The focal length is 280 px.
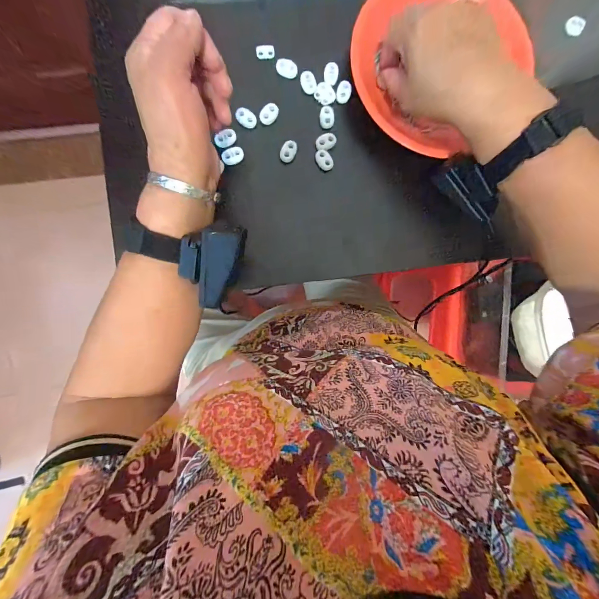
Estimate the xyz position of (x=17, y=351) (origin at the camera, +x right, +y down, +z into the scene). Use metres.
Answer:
(-1.200, 0.221, 1.204)

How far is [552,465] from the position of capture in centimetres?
16.0

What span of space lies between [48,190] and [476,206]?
5.673 feet

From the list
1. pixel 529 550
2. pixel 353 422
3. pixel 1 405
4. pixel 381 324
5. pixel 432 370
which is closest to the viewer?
pixel 529 550

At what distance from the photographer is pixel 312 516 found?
0.156 m

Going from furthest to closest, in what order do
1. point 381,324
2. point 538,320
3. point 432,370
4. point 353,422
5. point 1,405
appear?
point 1,405, point 538,320, point 381,324, point 432,370, point 353,422

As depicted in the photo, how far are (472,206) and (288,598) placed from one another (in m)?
0.326

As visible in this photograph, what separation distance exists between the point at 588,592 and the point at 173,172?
31.3 centimetres

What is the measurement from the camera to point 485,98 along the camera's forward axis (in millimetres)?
224

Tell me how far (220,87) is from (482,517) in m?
0.327

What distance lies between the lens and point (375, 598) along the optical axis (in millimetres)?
122

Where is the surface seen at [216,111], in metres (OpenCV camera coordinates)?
(-0.068, -0.156, 0.235)

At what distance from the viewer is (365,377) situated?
8.59 inches

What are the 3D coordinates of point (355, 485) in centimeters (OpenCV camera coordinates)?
(3.2, 10.8, 16.3)

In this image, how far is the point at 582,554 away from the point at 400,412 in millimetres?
95

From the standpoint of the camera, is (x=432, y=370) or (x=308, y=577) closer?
(x=308, y=577)

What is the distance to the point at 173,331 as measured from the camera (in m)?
0.265

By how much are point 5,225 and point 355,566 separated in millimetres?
1730

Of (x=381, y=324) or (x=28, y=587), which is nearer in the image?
(x=28, y=587)

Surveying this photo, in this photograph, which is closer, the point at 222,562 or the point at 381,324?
the point at 222,562

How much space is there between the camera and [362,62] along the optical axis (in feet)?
0.949

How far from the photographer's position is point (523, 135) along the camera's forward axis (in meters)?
0.221

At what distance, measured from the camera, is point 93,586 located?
0.133 meters
